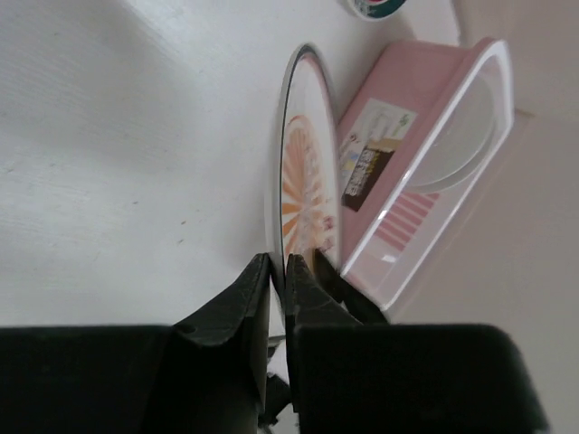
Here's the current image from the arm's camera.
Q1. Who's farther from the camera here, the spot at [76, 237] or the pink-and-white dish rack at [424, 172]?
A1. the pink-and-white dish rack at [424, 172]

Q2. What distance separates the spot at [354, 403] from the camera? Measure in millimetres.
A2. 29 mm

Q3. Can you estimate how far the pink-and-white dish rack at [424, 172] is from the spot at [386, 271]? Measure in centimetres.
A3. 29.7 cm

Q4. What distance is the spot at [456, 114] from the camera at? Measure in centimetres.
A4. 45.2 cm

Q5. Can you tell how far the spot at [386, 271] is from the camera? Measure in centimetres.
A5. 71.4 cm

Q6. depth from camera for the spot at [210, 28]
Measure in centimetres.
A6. 32.2 cm

